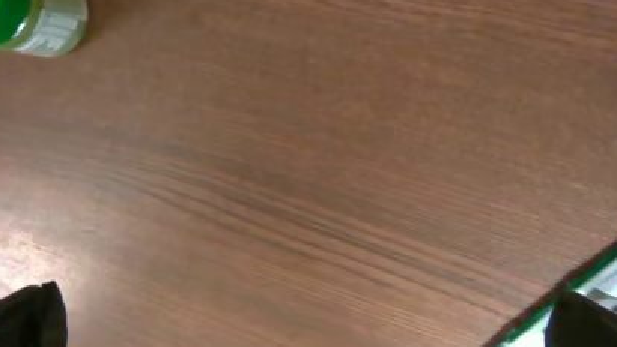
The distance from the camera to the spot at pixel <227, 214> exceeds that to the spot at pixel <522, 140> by 5.0 centimeters.
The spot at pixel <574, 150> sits 29.7 centimeters from the camera.
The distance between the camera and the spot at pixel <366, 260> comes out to 33.4 centimeters.
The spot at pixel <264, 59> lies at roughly 33.4 centimeters from the camera.
